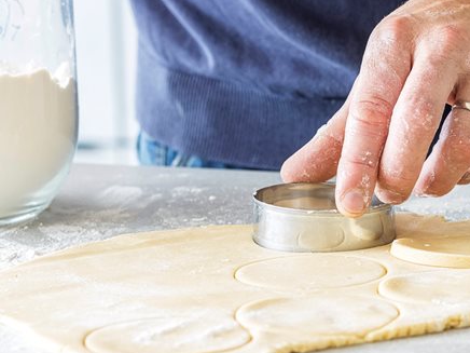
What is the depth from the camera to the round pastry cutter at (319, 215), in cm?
78.7
